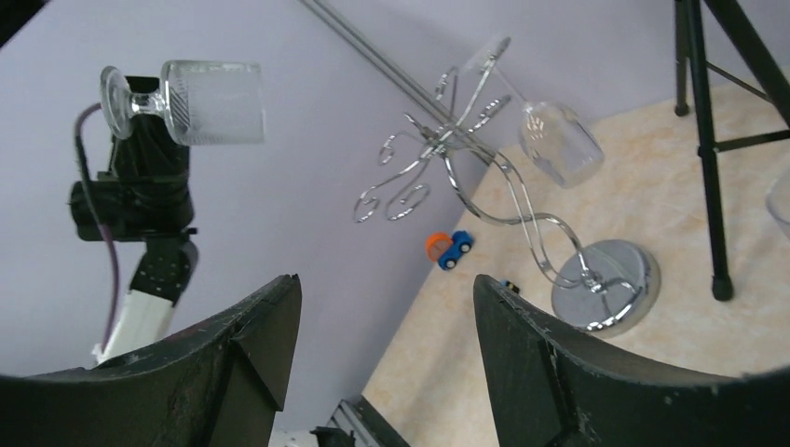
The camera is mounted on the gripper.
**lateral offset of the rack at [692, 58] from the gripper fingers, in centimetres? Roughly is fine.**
right: 28 cm

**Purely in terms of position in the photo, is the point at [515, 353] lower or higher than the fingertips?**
lower

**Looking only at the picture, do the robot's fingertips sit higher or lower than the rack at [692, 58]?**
lower

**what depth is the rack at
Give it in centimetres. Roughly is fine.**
36 cm

